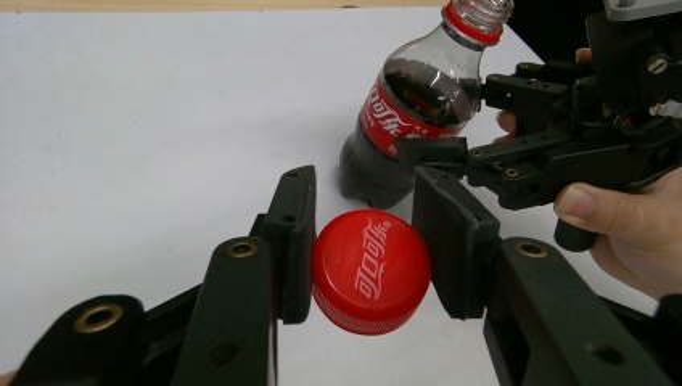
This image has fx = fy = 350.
Prompt: Edge to edge, how wide is the red screw cap at pixel (370, 272), in centimeters? Leave out the unit.
Response: 3

Prompt: How long would a straight line from the red screw cap at pixel (370, 272) to the small cola bottle at pixel (410, 121) be, in centimeters? Leave out the unit.
Response: 14

Prompt: Depth-wise, which is further back, the small cola bottle at pixel (410, 121) or the red screw cap at pixel (370, 272)?
Response: small cola bottle

